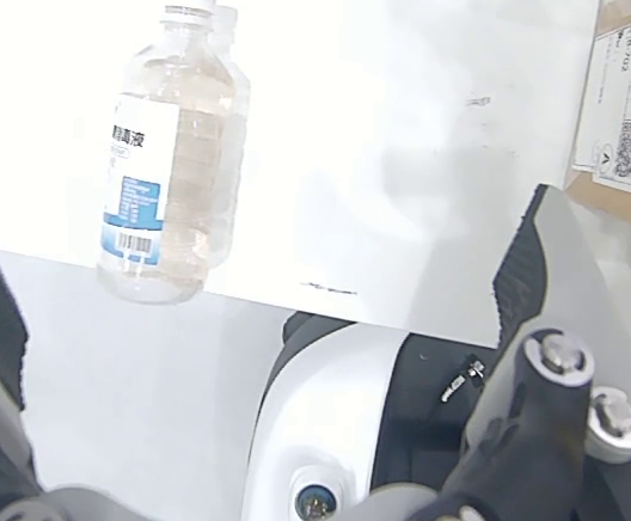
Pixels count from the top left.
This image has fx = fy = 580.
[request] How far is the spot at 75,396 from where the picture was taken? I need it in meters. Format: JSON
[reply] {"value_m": 1.066}
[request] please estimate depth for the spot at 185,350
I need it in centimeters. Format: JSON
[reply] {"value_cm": 102.6}
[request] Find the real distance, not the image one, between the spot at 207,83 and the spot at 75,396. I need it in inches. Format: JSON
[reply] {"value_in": 36.2}
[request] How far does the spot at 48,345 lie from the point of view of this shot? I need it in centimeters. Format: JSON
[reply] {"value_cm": 104.4}
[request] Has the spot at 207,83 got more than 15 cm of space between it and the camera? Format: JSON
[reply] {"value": true}
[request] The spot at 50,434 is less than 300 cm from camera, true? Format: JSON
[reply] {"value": true}
